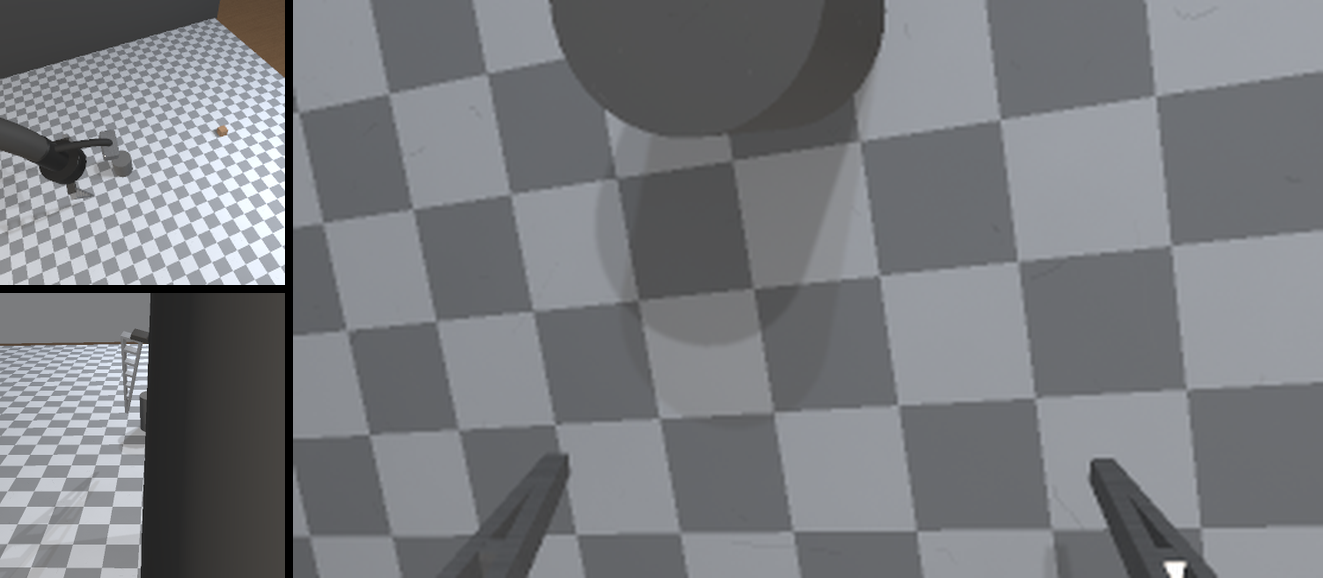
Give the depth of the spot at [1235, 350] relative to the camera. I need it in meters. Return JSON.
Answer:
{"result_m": 0.169}
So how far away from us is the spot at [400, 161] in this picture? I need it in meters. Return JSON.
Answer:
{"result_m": 0.214}
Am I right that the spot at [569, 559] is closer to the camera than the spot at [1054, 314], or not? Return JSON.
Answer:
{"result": false}
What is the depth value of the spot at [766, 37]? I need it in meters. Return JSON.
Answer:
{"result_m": 0.131}
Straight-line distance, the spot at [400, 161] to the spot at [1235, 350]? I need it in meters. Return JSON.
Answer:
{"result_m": 0.201}
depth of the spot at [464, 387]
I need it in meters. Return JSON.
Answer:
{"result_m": 0.223}
